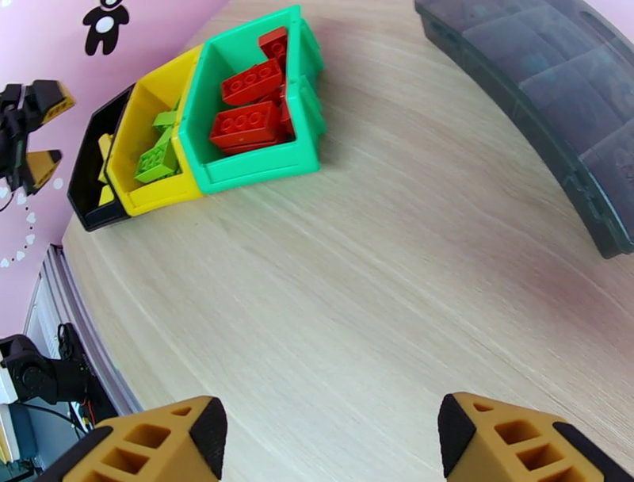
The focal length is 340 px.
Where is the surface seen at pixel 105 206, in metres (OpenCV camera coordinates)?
(-0.282, -0.055, 0.346)

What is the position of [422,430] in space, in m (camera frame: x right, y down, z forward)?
(0.072, 0.137, 0.218)

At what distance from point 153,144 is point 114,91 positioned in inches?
9.85

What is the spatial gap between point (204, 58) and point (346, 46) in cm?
16.3

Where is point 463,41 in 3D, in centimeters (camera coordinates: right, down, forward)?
(11.7, -17.9, 22.5)

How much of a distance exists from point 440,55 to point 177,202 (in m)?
0.32

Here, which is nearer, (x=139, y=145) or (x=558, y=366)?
(x=558, y=366)

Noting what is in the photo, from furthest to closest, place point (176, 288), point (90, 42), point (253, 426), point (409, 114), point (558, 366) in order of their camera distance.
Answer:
point (90, 42) > point (176, 288) > point (409, 114) > point (253, 426) > point (558, 366)

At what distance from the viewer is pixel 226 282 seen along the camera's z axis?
306mm

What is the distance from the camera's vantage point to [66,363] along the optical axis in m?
0.32

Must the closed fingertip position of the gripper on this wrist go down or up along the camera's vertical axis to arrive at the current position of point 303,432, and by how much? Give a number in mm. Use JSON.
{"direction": "down", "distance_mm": 103}

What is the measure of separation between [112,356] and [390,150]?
15.93 inches

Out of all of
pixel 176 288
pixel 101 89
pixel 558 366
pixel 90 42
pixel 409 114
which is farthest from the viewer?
pixel 101 89

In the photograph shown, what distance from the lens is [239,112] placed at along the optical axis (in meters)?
0.29

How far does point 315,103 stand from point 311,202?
0.289 feet

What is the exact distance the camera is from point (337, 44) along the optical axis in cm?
33.8

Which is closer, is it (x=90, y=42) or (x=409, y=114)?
(x=409, y=114)

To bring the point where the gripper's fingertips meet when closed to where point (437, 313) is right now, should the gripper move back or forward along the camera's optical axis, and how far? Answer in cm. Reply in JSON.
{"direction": "forward", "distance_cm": 14.7}

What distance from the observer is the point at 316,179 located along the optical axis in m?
0.30

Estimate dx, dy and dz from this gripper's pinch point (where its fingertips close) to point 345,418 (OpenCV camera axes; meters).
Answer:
(0.012, 0.084, 0.150)

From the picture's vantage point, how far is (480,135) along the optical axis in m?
0.26

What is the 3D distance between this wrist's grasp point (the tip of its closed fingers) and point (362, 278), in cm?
17.7

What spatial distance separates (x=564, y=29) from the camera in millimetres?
186

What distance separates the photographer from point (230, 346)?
0.946ft

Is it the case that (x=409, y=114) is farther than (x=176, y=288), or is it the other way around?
(x=176, y=288)

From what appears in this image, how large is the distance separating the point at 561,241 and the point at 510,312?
7.3 centimetres

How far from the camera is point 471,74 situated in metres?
0.26
